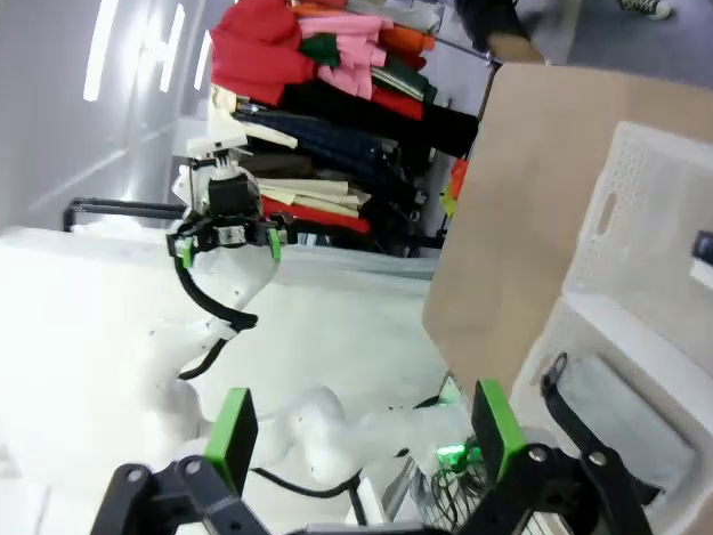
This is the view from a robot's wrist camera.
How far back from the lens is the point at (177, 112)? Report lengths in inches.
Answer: 176.5 in
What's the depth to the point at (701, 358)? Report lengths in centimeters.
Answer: 30.8 cm
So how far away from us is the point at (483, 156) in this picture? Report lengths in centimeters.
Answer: 76.9 cm
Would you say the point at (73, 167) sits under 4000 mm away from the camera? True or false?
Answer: true
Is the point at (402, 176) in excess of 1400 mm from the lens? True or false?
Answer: true
